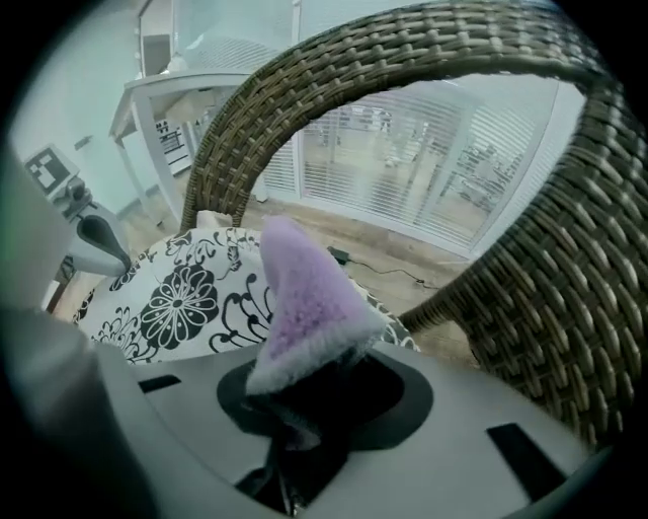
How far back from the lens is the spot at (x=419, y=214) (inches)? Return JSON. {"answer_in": 29.6}
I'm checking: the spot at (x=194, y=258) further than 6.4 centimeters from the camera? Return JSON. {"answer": true}
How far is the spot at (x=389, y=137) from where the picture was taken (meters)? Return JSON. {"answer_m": 0.574}
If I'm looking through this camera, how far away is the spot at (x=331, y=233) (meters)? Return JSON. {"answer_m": 0.776}
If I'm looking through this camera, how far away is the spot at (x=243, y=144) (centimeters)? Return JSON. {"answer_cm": 11.5}
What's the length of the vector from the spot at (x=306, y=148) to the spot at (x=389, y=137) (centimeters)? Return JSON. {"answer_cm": 43.6}
